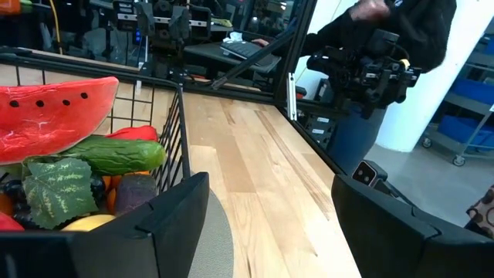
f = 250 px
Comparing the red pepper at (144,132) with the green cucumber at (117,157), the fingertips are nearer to the green cucumber.
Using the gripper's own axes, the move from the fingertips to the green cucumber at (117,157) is 5.6 inches to the left, 1.8 inches down and 5.2 inches forward.
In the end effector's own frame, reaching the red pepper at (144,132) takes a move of 6.0 inches to the left, 1.9 inches down and 8.9 inches forward.
